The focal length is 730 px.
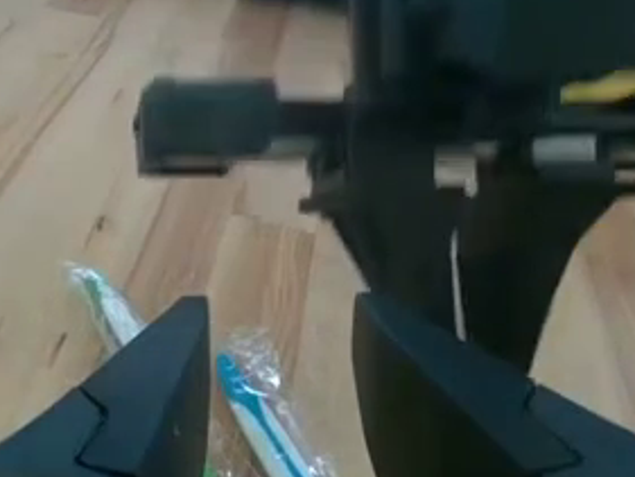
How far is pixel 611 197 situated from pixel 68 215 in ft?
0.78

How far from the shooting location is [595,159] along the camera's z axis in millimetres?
210

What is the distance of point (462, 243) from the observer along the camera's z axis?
213 mm

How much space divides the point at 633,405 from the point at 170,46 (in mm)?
344

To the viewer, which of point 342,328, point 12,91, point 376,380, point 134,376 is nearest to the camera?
point 134,376

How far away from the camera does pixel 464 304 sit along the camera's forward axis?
214 millimetres

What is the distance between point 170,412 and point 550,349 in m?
0.29

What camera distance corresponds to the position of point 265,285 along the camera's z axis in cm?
33.1

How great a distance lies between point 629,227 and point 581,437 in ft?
1.26

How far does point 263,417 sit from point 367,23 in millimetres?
150

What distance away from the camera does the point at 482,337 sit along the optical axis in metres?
0.21

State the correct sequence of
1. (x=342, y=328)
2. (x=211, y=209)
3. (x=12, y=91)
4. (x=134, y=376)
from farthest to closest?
(x=12, y=91)
(x=211, y=209)
(x=342, y=328)
(x=134, y=376)

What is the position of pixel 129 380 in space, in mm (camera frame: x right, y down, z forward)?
(-20, 15, 75)

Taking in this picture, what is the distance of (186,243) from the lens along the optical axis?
341 mm

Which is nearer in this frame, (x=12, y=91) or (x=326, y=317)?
(x=326, y=317)

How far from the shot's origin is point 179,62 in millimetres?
471

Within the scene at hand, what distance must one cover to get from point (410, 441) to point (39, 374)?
0.716ft

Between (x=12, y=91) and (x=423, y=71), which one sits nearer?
(x=423, y=71)

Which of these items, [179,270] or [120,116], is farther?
[120,116]

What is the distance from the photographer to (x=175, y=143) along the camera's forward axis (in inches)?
6.73

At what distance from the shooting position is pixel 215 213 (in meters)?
0.36

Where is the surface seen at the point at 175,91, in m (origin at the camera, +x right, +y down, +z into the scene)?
(-0.034, -0.035, 0.172)

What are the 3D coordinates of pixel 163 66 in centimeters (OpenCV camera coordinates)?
(-10.0, -11.2, 46.2)
